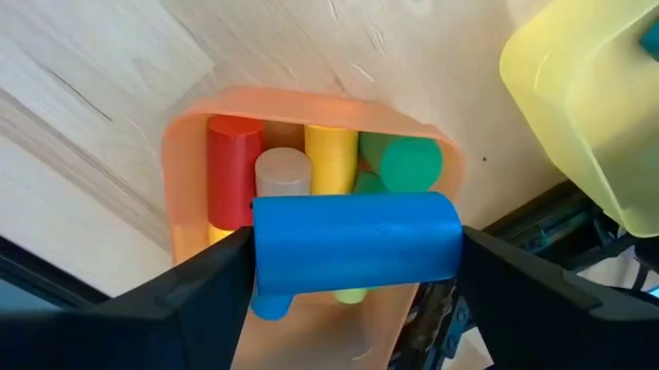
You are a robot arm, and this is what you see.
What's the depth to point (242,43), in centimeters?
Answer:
17.2 cm
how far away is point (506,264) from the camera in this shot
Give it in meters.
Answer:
0.080 m
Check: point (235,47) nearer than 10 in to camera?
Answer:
yes
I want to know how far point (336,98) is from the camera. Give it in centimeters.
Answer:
19.1 cm
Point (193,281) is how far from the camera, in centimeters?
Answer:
6.7 cm
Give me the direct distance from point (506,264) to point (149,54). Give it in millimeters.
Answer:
185 mm
